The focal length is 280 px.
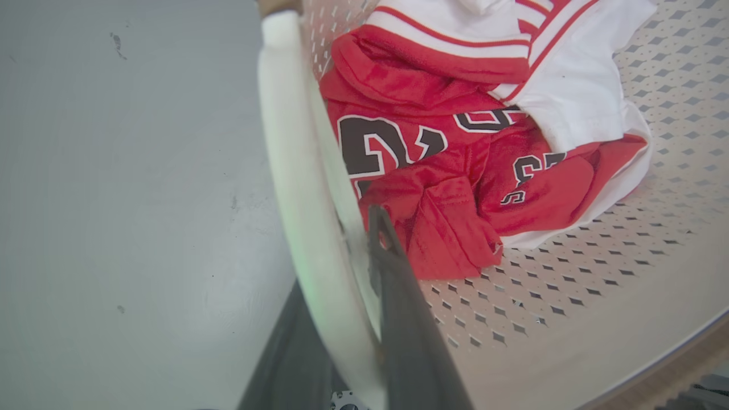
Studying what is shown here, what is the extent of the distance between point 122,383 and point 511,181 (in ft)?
1.78

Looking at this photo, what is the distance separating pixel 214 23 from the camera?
0.42 m

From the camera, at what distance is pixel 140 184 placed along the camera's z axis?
0.42 m

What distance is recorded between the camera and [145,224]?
43.0 centimetres

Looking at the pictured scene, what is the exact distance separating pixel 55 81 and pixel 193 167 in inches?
9.04

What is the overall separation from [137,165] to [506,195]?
504mm

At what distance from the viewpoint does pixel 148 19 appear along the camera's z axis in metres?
0.40

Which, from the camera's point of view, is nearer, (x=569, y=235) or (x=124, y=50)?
(x=569, y=235)

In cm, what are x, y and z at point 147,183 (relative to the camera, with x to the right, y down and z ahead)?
(-33.4, -1.9, 42.4)

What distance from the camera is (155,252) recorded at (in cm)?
43.6

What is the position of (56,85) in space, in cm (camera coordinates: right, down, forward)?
(-45.1, -16.1, 38.2)

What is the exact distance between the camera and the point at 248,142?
1.450 ft

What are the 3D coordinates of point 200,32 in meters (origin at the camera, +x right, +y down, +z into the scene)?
(-0.248, -0.248, 0.414)

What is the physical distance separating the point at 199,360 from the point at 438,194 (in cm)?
39.2

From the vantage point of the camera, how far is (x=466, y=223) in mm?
237

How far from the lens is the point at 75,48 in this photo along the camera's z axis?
1.251ft

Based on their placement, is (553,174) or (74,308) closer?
(553,174)

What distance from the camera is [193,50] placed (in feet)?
1.36

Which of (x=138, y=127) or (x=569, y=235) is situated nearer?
(x=569, y=235)

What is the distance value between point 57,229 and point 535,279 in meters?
0.64

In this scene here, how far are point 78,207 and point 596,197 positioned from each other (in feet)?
2.17
